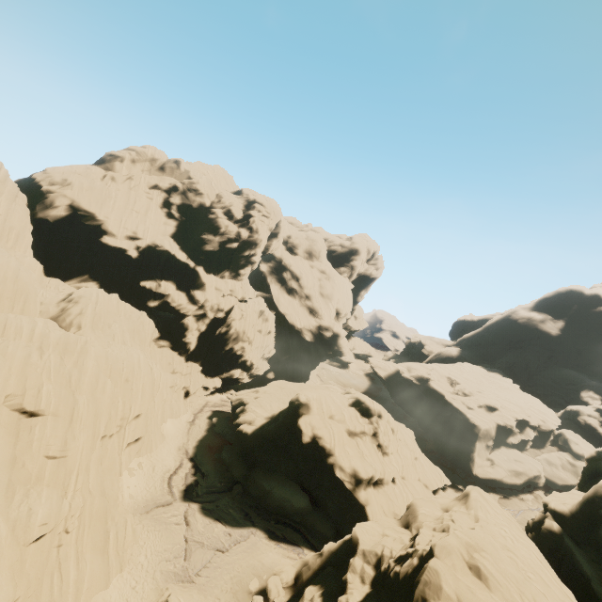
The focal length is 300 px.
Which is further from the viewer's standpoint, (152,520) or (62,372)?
(152,520)

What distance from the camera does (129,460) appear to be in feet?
97.1

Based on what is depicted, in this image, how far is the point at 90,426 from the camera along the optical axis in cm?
2288

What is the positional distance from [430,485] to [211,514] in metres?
27.0

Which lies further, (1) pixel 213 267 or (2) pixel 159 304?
(1) pixel 213 267

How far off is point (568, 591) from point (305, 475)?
880 inches

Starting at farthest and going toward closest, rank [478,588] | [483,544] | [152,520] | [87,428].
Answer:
[152,520] > [87,428] > [483,544] > [478,588]

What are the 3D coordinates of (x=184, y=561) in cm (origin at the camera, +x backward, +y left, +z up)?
(-2278, 879, -1968)

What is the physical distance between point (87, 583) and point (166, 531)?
23.3 feet

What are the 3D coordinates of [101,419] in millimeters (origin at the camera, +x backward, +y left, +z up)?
(-24672, 16384, -9676)

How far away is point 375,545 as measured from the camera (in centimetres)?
1983

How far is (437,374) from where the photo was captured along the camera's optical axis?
217 feet

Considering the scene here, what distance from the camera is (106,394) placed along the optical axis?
86.7 feet

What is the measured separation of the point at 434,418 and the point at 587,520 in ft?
122

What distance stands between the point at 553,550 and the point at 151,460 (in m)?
37.0

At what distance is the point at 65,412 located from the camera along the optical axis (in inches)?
842

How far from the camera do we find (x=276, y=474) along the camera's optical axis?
3266 centimetres

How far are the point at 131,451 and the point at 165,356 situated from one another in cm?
1750

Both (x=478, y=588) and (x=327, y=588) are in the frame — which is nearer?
(x=478, y=588)

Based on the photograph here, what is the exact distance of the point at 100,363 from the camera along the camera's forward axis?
2973cm

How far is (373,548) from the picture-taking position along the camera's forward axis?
1955cm

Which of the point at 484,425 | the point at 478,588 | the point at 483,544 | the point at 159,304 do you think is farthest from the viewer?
the point at 484,425

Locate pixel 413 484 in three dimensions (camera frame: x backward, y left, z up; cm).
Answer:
(-3531, -1319, -2157)
